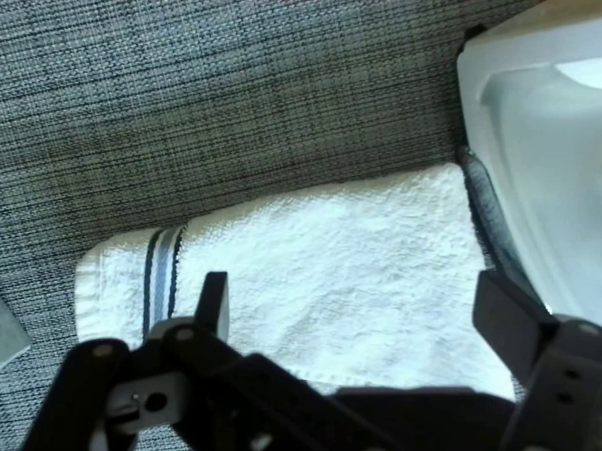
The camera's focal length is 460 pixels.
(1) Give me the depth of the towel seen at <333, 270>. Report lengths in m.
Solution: The camera is 0.245 m from the towel seen at <333, 270>.
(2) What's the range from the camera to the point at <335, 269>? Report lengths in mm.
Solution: Approximately 244 mm.
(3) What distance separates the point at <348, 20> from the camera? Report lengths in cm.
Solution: Around 25.3 cm.
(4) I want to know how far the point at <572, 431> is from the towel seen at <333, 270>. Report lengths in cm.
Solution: My estimate is 17.0 cm.
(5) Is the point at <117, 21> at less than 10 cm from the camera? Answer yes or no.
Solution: no
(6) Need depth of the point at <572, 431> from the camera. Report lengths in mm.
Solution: About 77 mm.
